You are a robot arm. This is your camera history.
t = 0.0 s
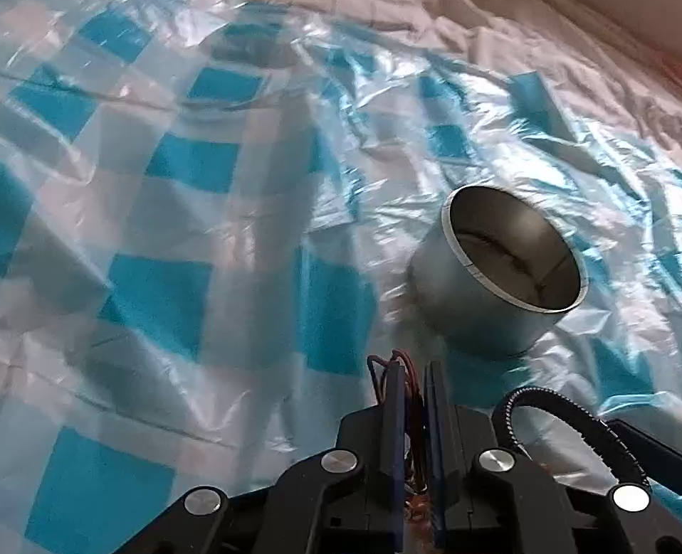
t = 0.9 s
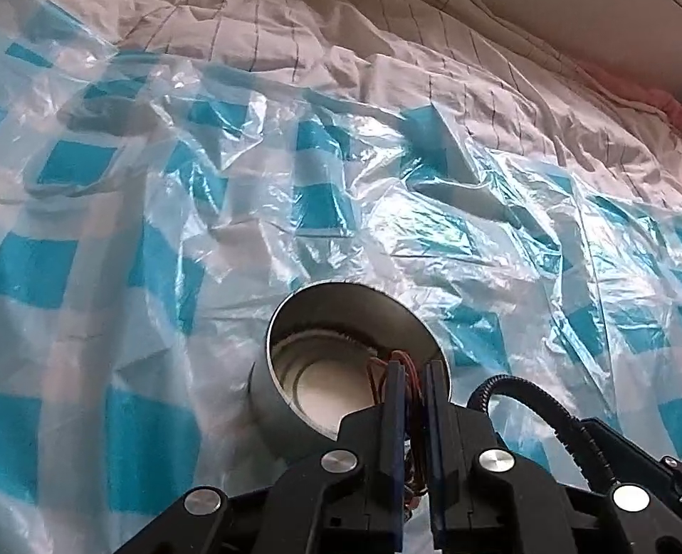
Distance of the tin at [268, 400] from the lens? 20.0 cm
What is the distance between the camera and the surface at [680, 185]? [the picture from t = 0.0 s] 48.7 cm
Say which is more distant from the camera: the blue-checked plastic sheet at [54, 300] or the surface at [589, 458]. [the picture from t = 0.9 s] the blue-checked plastic sheet at [54, 300]
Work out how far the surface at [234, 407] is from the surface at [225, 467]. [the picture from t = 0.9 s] 3.5 cm
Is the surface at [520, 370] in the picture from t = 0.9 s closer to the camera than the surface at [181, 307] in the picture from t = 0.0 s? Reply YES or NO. NO
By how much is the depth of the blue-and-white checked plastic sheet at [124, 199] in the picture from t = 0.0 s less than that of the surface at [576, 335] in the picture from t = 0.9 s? 9.4 cm
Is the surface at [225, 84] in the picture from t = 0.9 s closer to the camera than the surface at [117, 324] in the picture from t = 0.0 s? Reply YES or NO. NO
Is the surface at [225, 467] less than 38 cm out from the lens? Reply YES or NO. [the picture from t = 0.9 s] YES
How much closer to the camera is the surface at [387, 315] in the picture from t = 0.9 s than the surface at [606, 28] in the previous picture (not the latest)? 54.0 cm
